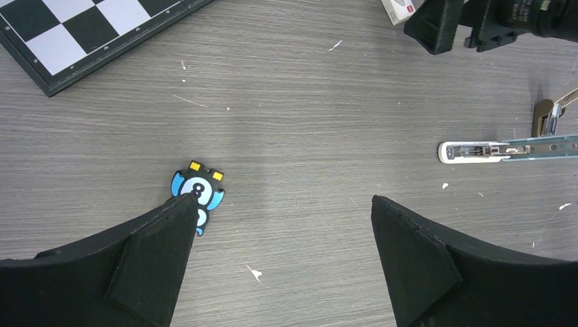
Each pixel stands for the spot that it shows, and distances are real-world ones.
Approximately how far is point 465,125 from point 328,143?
216 millimetres

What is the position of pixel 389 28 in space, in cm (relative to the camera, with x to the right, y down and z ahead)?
(13.5, -18.4, 39.3)

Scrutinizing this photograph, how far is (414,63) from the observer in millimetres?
401

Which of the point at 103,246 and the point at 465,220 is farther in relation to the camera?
the point at 465,220

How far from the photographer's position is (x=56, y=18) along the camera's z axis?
272mm

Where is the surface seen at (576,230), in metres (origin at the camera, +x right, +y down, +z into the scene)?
(0.460, 0.104, 0.467)

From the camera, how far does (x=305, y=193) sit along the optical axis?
350 millimetres

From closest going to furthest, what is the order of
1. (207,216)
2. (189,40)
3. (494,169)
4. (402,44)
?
(207,216) → (189,40) → (402,44) → (494,169)

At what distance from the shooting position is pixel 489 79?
435 mm

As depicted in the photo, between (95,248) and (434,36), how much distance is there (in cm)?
35.0

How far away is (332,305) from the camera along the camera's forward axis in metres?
0.35

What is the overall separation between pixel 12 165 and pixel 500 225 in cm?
59.7

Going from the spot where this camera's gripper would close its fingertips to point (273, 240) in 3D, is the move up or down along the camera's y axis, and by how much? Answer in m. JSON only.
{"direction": "down", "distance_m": 0.068}

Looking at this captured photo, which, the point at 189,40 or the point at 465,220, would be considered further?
the point at 465,220

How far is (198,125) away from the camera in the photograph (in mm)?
322

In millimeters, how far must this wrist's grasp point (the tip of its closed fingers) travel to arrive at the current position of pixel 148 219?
65

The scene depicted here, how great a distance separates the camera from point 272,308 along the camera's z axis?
0.33 meters

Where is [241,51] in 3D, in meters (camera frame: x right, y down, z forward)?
(-0.054, -0.132, 0.338)

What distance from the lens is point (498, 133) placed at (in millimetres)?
435

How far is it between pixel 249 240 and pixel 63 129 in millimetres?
219

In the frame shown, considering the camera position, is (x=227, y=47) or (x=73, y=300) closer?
(x=73, y=300)

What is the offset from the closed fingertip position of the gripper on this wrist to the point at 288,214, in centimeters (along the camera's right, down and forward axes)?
(0.2, 3.9, 19.4)

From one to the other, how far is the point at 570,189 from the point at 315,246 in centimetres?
44.2

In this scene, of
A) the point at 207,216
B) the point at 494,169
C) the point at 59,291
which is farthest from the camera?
the point at 494,169

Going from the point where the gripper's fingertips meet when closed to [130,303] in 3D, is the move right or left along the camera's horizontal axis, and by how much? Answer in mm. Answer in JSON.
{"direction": "left", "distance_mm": 45}

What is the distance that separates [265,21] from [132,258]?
0.33 meters

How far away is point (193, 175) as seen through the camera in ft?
0.98
